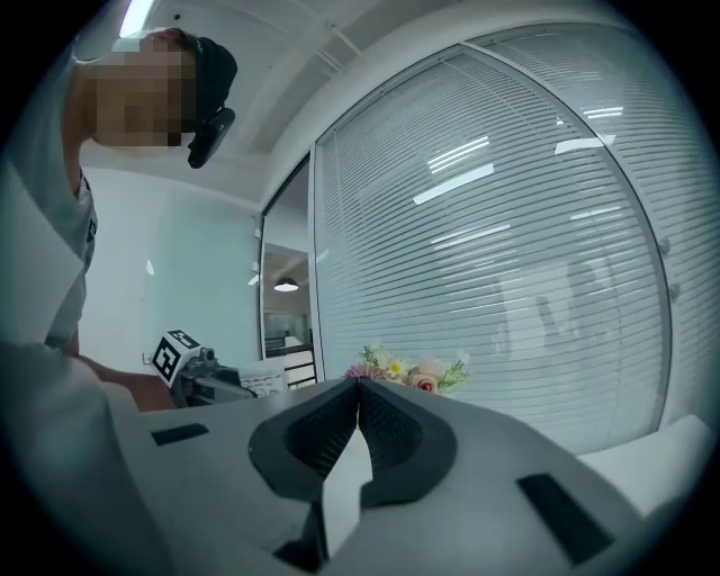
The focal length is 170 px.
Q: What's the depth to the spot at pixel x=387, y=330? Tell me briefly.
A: Somewhere near 50.0 cm.
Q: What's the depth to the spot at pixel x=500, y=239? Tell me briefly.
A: Somewhere near 31.7 cm.
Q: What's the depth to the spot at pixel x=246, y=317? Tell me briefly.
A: Somewhere near 125.6 cm.
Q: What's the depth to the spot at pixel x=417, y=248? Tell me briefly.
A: Somewhere near 45.6 cm.
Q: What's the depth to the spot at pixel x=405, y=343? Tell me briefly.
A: Somewhere near 45.8 cm.
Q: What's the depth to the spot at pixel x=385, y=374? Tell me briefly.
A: Somewhere near 18.6 cm.
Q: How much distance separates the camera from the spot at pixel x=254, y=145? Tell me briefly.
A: 155.9 cm from the camera.
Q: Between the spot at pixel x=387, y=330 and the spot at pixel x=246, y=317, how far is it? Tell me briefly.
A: ~128.0 cm
